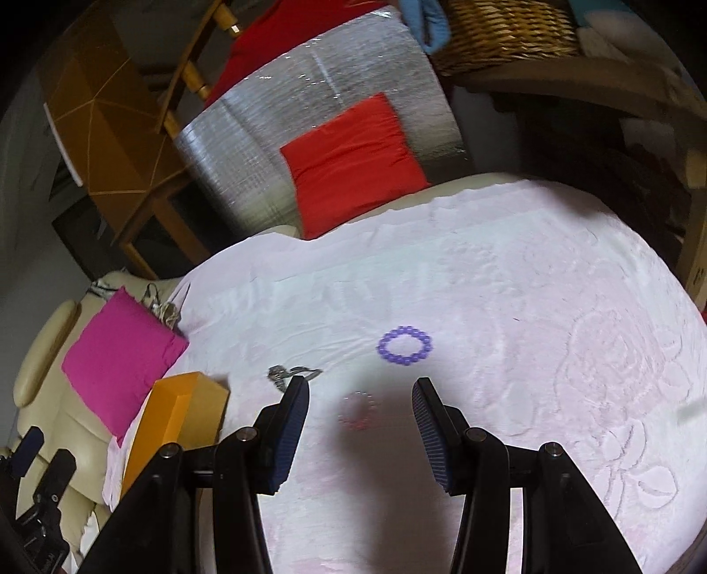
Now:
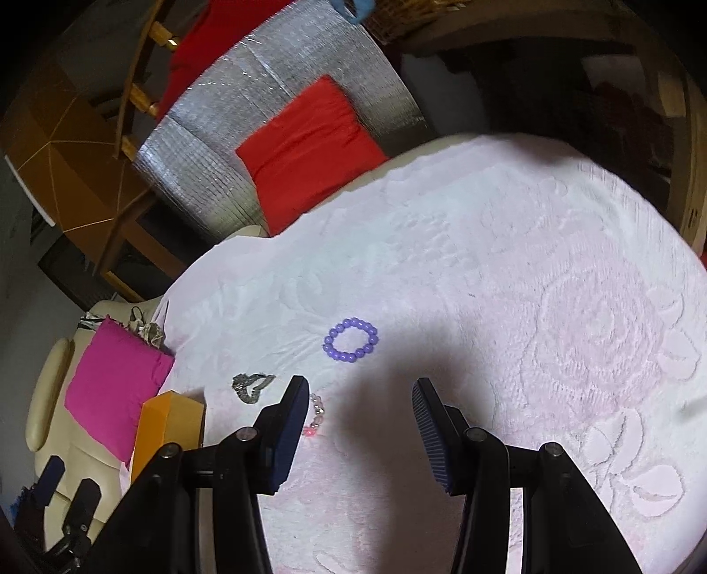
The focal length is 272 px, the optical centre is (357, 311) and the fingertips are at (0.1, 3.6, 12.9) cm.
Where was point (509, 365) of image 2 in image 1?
[545, 378]
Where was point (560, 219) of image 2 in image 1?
[590, 266]
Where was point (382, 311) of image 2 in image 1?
[435, 323]
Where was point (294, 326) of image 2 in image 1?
[342, 326]
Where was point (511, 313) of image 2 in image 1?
[548, 337]
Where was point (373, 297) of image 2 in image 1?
[426, 310]
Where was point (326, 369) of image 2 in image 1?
[379, 369]
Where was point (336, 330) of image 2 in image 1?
[390, 335]
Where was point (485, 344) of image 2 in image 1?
[526, 360]
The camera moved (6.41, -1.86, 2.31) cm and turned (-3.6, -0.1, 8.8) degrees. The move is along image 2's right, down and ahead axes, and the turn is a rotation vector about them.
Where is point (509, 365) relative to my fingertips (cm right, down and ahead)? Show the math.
Same point in image 1: (545, 378)
Lens distortion: too large to triangulate
Estimated depth ~ 17.9 cm
Right of the camera ~ 11.4 cm
Down from the camera ~ 4.1 cm
From the fingertips = (right, down, depth) - fingertips = (11.4, 4.1, 17.9) - (0.1, 3.6, 12.9) = (11.3, 0.5, 5.0) cm
Between the fingers? no
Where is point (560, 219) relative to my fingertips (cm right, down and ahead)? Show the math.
Same point in image 1: (590, 266)
Lens distortion: too large to triangulate
Estimated depth ~ 21.3 cm
Right of the camera ~ 21.1 cm
Down from the camera ~ -9.5 cm
From the fingertips = (right, down, depth) - fingertips = (21.1, -9.5, 21.3) - (0.1, 3.6, 12.9) = (21.0, -13.1, 8.4) cm
Between the fingers? no
